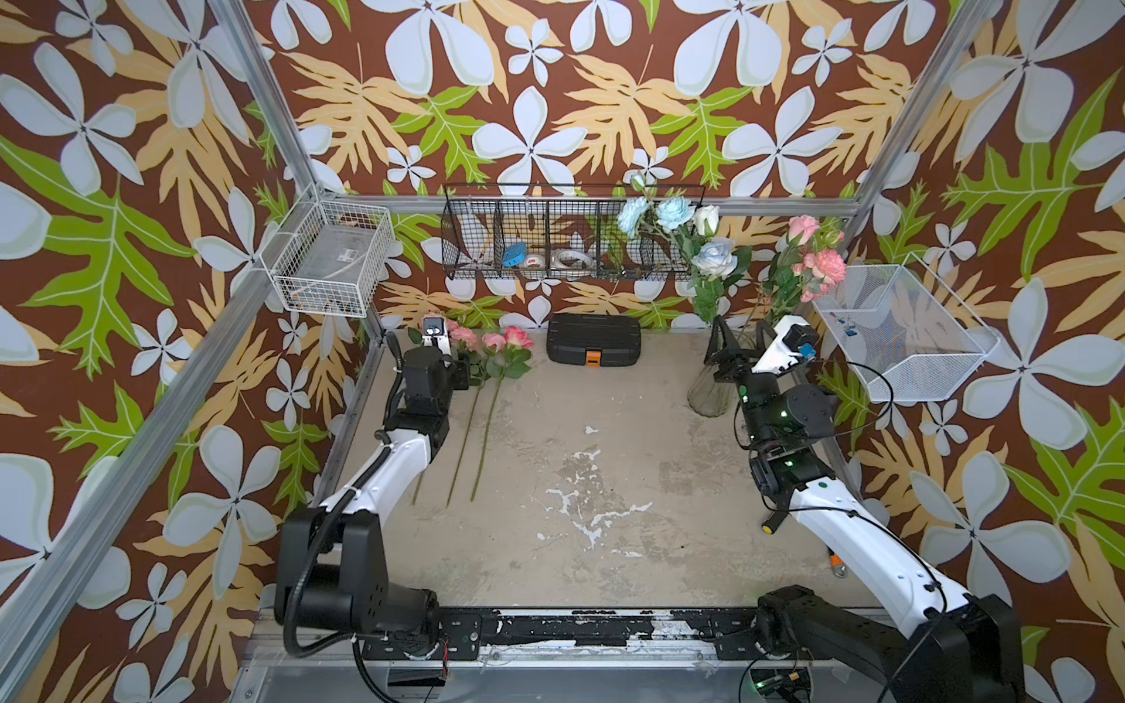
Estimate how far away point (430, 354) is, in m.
0.669
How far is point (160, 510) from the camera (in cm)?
58.4
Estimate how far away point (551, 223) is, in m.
0.976
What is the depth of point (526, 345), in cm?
117.5
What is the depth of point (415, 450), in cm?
58.9
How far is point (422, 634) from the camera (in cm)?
64.4
